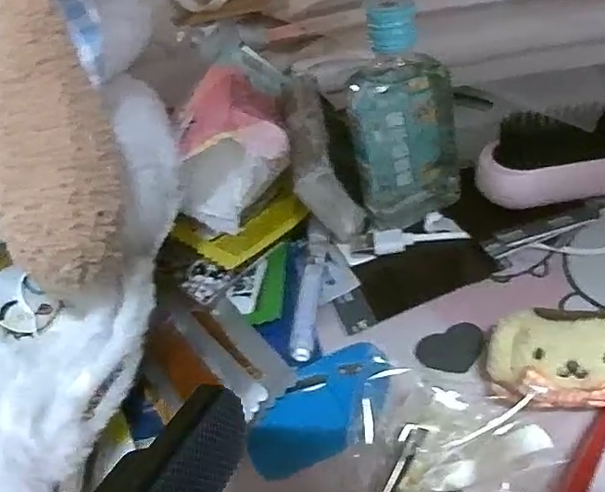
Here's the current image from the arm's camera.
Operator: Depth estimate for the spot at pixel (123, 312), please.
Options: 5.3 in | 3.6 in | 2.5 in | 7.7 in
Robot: 7.7 in
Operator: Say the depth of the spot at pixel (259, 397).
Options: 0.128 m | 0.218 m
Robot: 0.218 m
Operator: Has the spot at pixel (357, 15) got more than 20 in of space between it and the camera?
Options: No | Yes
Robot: No
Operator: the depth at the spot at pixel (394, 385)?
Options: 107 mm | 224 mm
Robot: 224 mm
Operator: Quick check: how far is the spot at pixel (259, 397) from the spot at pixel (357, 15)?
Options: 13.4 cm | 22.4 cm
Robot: 22.4 cm
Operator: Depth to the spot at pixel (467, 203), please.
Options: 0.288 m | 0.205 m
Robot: 0.288 m
